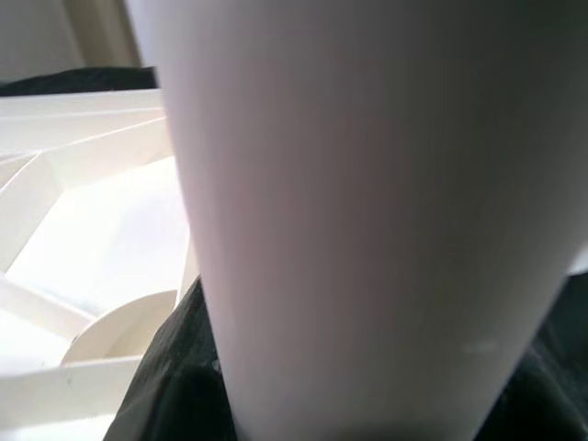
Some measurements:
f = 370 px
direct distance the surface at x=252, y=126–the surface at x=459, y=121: 2.3 centimeters.
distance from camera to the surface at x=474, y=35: 3.7 centimeters.
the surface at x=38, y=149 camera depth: 28.8 centimeters.
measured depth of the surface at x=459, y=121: 4.0 centimeters.
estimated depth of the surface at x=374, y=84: 3.9 centimeters.
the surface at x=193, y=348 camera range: 6.1 centimeters.
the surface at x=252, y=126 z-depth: 4.3 centimeters.
